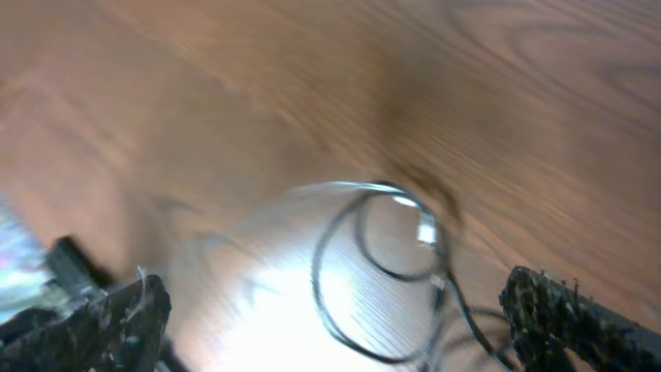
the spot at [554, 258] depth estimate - 36.2 cm
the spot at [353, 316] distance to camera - 42.5 cm
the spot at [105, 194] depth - 59.7 cm
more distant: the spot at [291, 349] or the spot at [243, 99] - the spot at [243, 99]
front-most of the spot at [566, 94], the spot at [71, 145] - the spot at [566, 94]
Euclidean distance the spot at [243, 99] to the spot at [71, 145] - 38.7 cm
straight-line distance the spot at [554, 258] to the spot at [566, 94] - 18.6 cm
